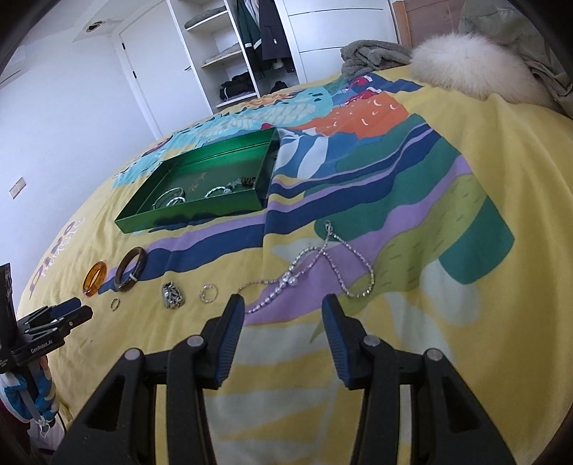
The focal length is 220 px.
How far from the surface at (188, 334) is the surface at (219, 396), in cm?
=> around 7.2 centimeters
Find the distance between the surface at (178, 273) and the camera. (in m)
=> around 0.243 meters
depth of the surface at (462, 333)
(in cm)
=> around 9.1 centimeters
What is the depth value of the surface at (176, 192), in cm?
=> around 38.1 centimeters
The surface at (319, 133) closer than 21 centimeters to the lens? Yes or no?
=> no
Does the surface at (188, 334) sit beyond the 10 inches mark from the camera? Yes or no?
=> no
